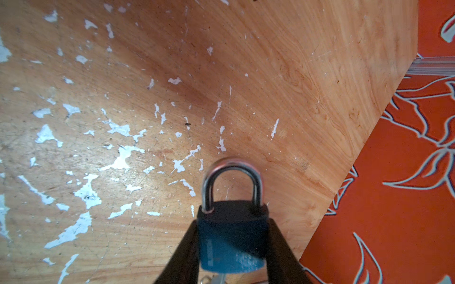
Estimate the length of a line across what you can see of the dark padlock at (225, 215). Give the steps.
Actual span ≈ 3.6 cm
Opposite edges: (197, 215), (268, 215)
Span in pixels = 268 − 197 = 71 px
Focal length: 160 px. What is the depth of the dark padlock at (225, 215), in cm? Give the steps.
Depth = focal length × actual span / span in pixels = 160 × 3.6 / 71 = 8.1 cm
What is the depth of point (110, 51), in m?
0.12
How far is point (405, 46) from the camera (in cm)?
40.0
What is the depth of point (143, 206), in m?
0.17
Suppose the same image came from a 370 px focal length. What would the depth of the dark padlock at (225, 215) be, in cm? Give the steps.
Depth = focal length × actual span / span in pixels = 370 × 3.6 / 71 = 18.8 cm
